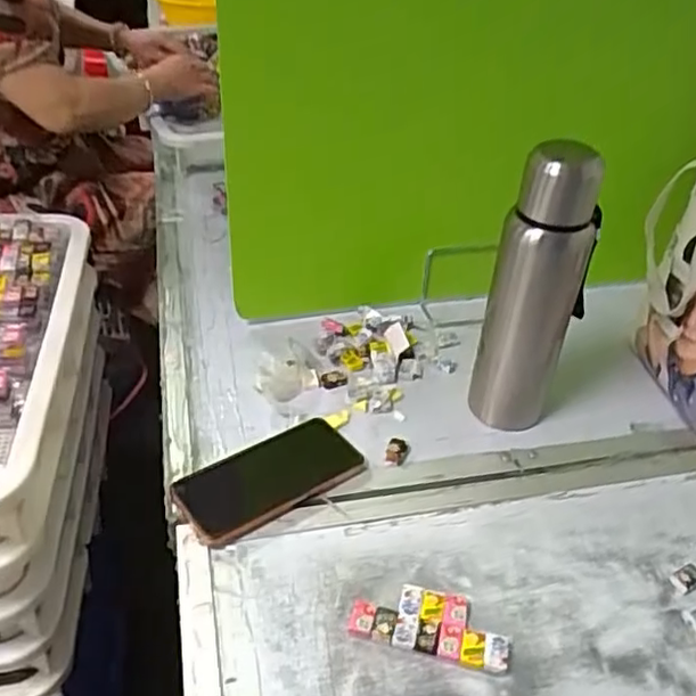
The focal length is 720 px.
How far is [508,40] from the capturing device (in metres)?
0.584

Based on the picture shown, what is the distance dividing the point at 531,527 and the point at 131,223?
0.833 meters

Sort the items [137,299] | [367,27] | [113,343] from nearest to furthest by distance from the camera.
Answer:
1. [367,27]
2. [137,299]
3. [113,343]

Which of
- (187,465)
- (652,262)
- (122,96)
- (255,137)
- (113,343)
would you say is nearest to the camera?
(187,465)

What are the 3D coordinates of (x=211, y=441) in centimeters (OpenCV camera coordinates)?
(-13.2, 9.1, 69.3)

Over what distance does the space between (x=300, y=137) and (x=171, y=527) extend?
444mm

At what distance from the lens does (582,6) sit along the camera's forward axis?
604 mm

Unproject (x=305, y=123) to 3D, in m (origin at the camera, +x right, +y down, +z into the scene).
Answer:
(-0.045, -0.237, 0.762)

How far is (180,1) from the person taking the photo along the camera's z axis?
138.3 centimetres

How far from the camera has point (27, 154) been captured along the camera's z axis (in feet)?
3.395

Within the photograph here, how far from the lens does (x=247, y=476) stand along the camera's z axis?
0.650 m

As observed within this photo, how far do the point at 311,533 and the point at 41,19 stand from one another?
0.738m

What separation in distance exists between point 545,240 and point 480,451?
21.4 cm

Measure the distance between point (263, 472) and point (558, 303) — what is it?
30.6 centimetres

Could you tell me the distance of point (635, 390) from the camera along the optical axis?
77.2cm

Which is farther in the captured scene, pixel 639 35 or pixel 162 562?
pixel 162 562

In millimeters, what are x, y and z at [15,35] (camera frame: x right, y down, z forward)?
(-425, -399, 925)

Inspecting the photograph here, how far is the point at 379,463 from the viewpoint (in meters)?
0.674

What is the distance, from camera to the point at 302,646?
527 millimetres

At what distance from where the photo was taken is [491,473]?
669 mm

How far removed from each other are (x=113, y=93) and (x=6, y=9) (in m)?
0.158

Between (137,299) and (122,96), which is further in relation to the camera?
(137,299)

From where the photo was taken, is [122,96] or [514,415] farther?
[122,96]
